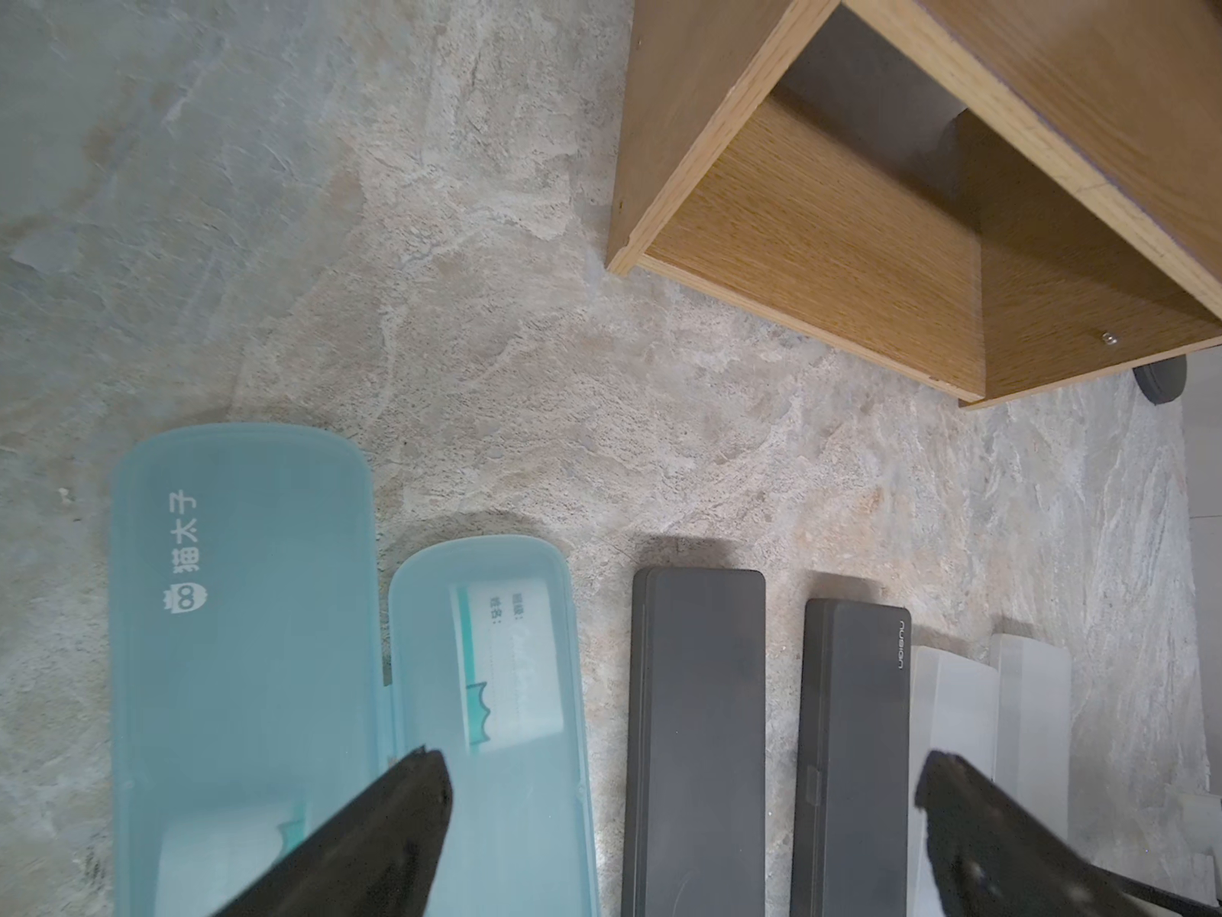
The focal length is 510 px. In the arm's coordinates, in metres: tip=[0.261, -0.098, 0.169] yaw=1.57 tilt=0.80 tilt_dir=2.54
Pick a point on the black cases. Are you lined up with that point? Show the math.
Black cases: pixel (696, 714)
Where the gripper would land, going straight down: (518, 657)
Error right in the image ≈ 0.084 m
Error up in the image ≈ -0.031 m
Image right, in the arm's axes = (cos(yaw), sin(yaw)) = (cos(1.57), sin(1.57)) = (0.001, 1.000)
Image up, in the arm's axes = (-sin(yaw), cos(yaw)) = (-1.000, 0.001)
Move = error right * image right + error up * image up = 0.084 * (0.001, 1.000) + (-0.031) * (-1.000, 0.001) = (0.031, 0.084) m
New position = tip + move = (0.261, -0.098) + (0.031, 0.084) = (0.292, -0.014) m
Distance to move = sqrt(0.031^2 + 0.084^2) = 0.090 m
Lined up (within 0.02 m)? 0.090 >= 0.02, so no
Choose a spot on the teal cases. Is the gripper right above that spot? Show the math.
Teal cases: pixel (243, 635)
Where the gripper would land, going straight down: (518, 657)
Error right in the image ≈ -0.092 m
Error up in the image ≈ 0.014 m
Image right, in the arm's axes = (cos(yaw), sin(yaw)) = (cos(1.57), sin(1.57)) = (0.001, 1.000)
Image up, in the arm's axes = (-sin(yaw), cos(yaw)) = (-1.000, 0.001)
Move = error right * image right + error up * image up = -0.092 * (0.001, 1.000) + 0.014 * (-1.000, 0.001) = (-0.014, -0.092) m
New position = tip + move = (0.261, -0.098) + (-0.014, -0.092) = (0.247, -0.190) m
Distance to move = sqrt((-0.014)^2 + (-0.092)^2) = 0.093 m
Lined up (within 0.02 m)? 0.093 >= 0.02, so no
